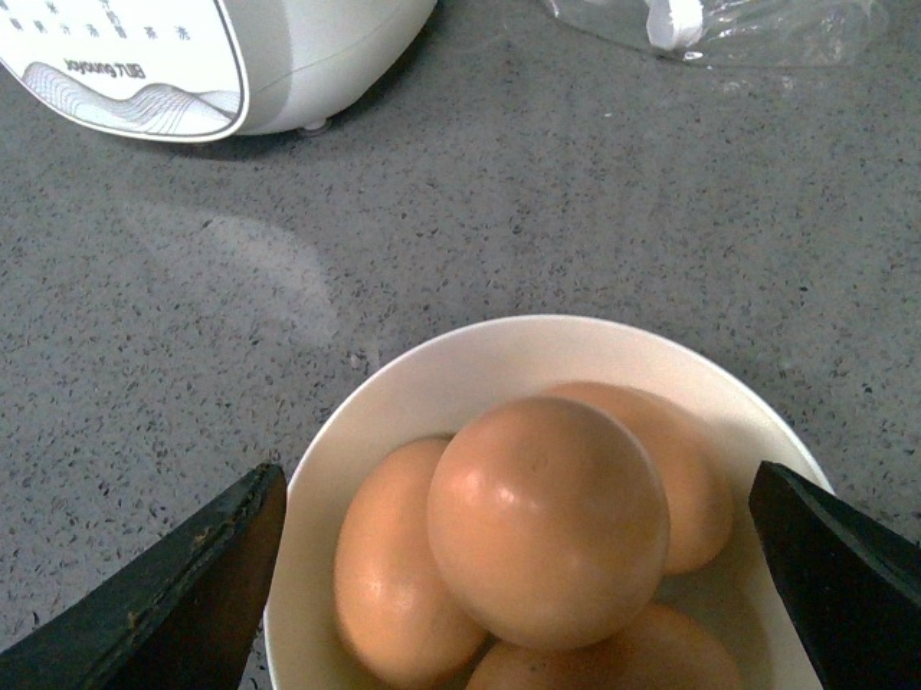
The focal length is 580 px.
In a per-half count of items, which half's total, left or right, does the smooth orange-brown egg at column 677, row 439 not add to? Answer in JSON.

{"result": "left"}

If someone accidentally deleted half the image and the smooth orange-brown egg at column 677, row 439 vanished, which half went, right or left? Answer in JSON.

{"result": "right"}

